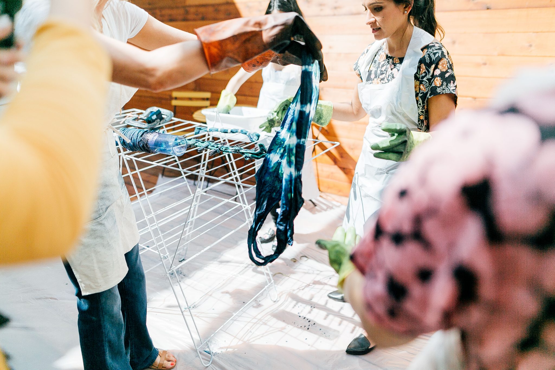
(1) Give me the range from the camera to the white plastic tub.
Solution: 2.29 m
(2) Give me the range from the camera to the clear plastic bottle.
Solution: 1.61 m
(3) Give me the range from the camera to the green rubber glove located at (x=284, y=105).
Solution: 1.86 m
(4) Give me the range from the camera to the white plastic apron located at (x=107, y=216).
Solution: 1.44 m
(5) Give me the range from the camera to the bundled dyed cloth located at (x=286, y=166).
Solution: 1.19 m
